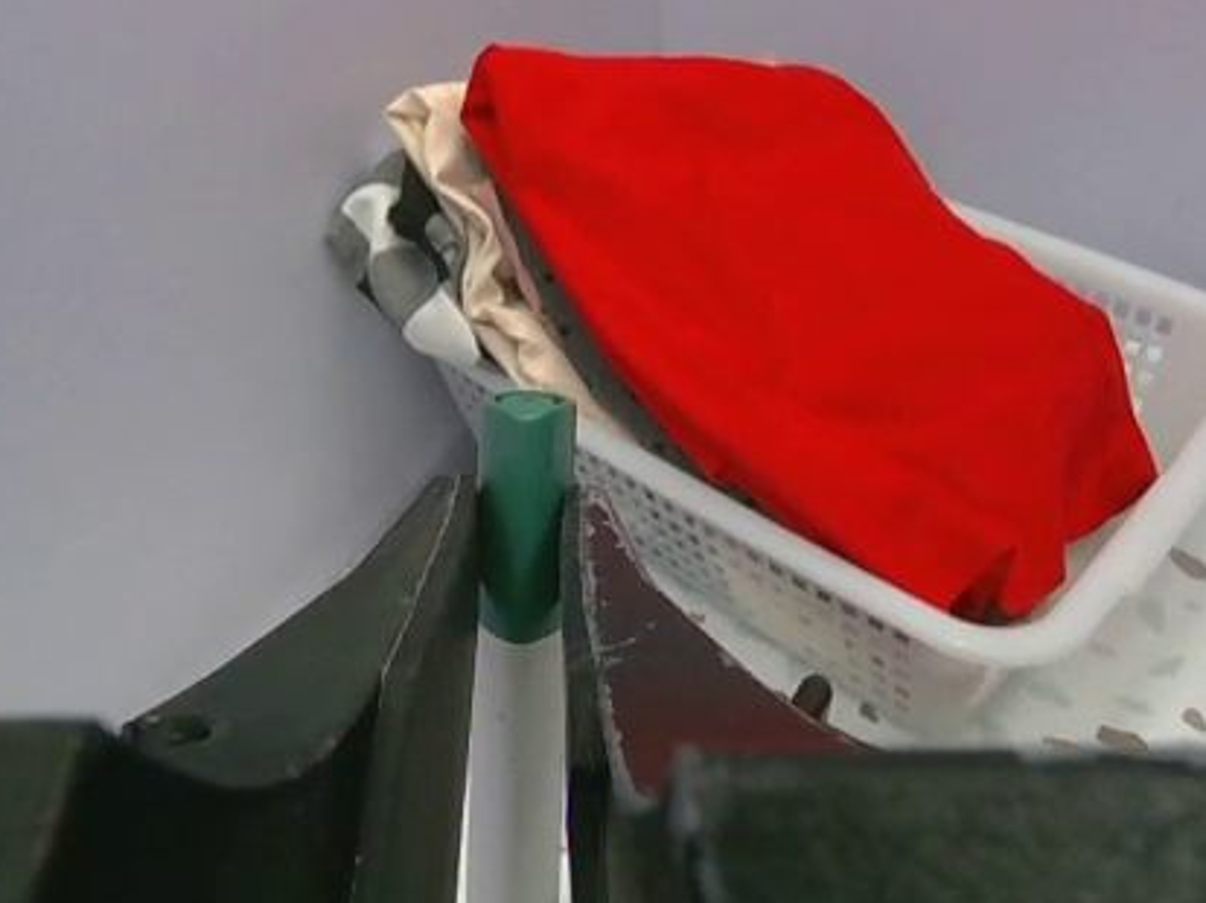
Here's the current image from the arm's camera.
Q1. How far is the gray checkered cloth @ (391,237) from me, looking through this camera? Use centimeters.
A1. about 49.4cm

